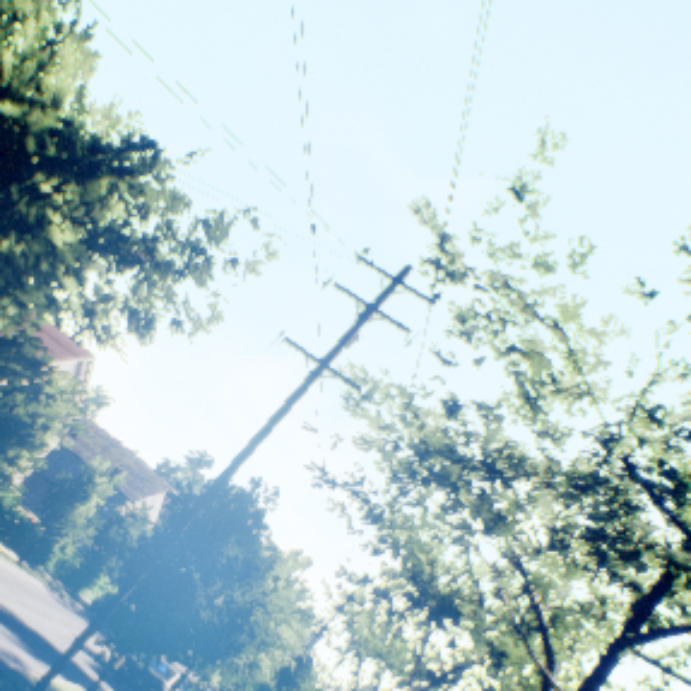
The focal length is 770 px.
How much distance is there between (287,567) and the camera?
78.1ft

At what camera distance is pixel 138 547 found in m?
17.0

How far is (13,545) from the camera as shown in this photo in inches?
1416

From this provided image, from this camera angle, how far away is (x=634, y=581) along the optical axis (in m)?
15.1

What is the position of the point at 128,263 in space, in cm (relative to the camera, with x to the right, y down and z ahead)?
(-955, -338, 3335)

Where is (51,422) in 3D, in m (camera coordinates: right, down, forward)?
(-10.74, 2.79, 26.63)

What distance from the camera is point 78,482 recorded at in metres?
34.0

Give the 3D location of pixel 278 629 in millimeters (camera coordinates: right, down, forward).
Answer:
(-2142, 8886, 22853)

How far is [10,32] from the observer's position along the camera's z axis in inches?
1291

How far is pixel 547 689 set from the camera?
17.4 meters

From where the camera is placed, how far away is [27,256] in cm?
720

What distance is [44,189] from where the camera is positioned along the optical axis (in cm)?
669
